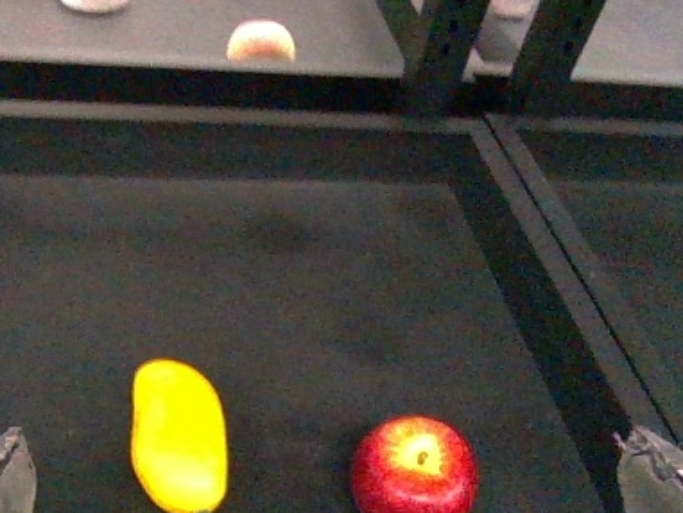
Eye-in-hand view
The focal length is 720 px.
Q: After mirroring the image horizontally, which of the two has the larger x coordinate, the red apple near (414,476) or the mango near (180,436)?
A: The mango.
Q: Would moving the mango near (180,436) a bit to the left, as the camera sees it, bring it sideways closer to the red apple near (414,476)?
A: No.
